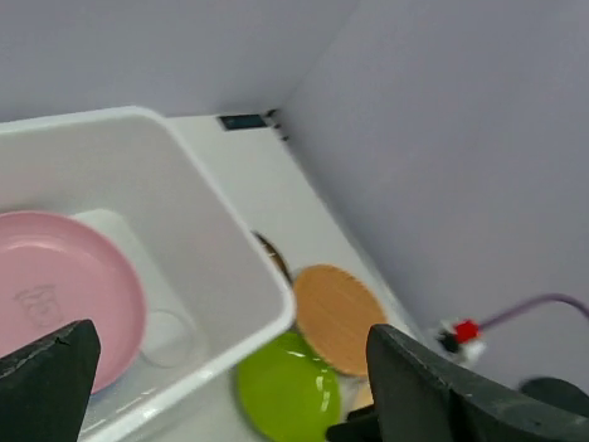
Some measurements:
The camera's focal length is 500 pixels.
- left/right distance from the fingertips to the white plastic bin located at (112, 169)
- 14.5 centimeters to the left
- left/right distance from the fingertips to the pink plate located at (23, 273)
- 21.8 centimeters to the left
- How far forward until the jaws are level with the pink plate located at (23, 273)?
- 22.8 centimeters
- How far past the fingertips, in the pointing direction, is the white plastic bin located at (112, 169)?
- 35.2 centimeters
